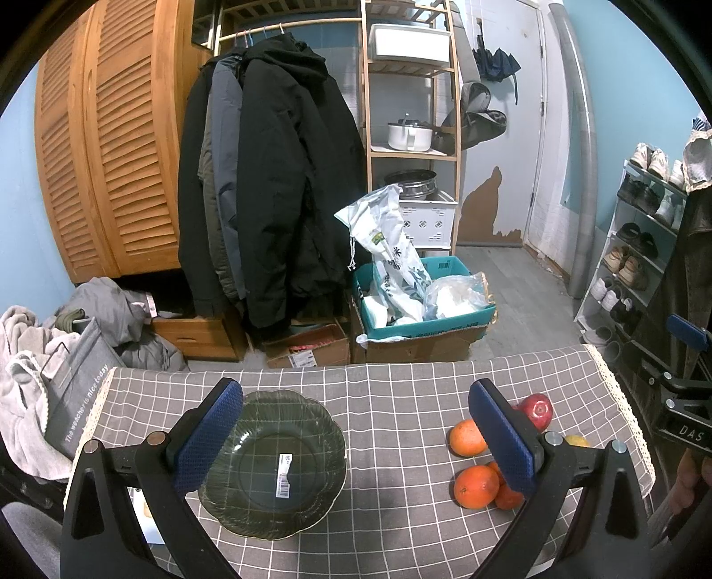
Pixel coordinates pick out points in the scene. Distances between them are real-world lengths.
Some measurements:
the spot at pixel (x=433, y=378) to the spot at pixel (x=572, y=230) dist ... 162.5 cm
farther one between the spot at pixel (x=325, y=448) and the spot at pixel (x=572, y=230) ... the spot at pixel (x=572, y=230)
the spot at pixel (x=152, y=194) distance from viewpoint ... 56.4 cm
distance from the spot at pixel (x=276, y=173) to the spot at pixel (x=566, y=306) ... 155.0 cm
